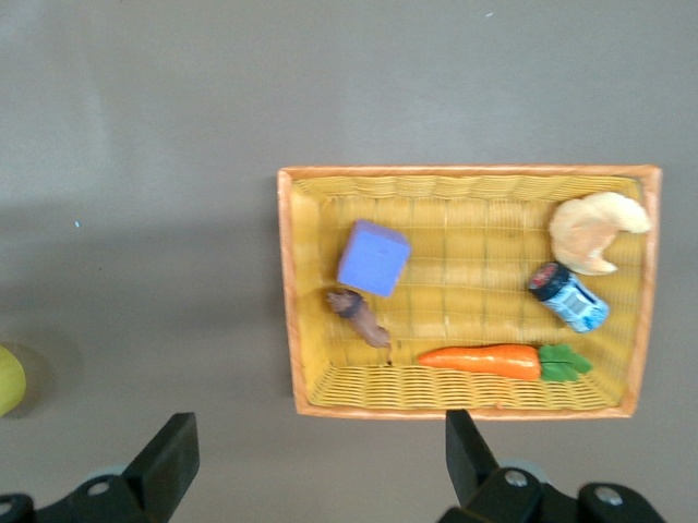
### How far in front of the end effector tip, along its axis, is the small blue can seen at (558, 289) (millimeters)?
308 millimeters

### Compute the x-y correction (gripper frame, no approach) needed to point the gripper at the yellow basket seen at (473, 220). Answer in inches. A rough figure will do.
Right 6 inches, up 3 inches

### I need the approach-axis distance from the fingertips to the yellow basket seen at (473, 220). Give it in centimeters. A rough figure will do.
34 centimeters

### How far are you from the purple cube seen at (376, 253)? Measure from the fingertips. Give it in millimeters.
294 millimeters

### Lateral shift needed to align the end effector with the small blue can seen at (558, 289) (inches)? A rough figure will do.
Right 10 inches

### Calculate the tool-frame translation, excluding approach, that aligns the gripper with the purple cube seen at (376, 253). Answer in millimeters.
Right 40 millimeters, up 37 millimeters

